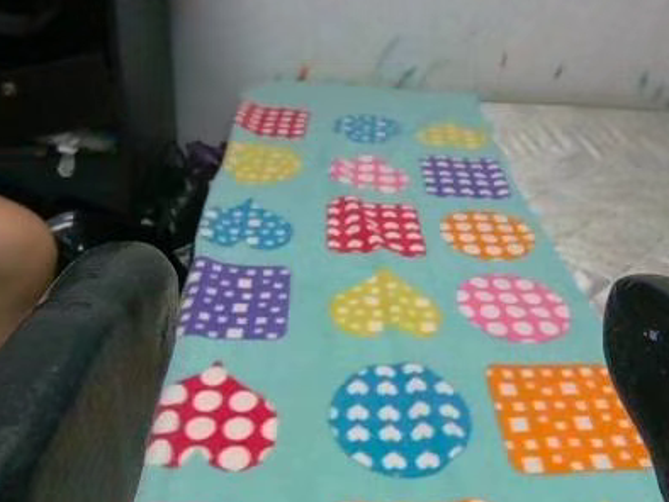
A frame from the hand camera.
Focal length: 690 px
(1) Report the depth value at the spot at pixel (257, 246). Answer in millimetres. Roughly is fine. Return JSON.
Solution: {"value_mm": 868}
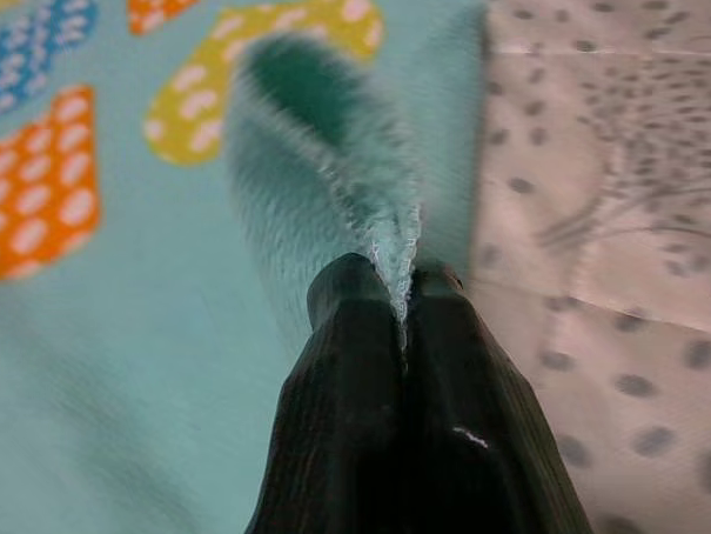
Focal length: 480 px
(2) Report the depth value at the spot at pixel (522, 228). Answer in millimetres. Roughly is fine. Return JSON.
Solution: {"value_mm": 137}
